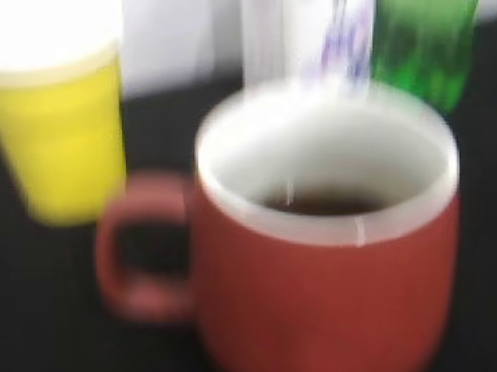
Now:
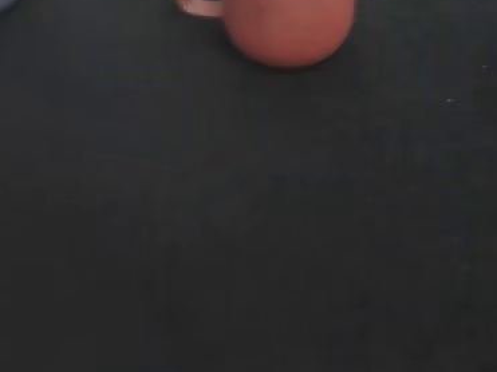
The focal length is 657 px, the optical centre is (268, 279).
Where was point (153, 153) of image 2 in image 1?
out of view
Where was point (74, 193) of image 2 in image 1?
out of view
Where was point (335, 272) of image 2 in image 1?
out of view
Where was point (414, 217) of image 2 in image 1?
out of view
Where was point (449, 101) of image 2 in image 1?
out of view
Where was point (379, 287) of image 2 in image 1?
out of view
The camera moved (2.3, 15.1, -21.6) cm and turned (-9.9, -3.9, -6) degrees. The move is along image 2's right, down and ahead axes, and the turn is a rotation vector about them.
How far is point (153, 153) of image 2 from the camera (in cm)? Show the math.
In image 1: out of view, so can't triangulate
Estimated depth ≈ 39.5 cm
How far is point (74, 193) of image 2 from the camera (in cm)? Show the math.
In image 1: out of view, so can't triangulate
Estimated depth ≈ 37.6 cm
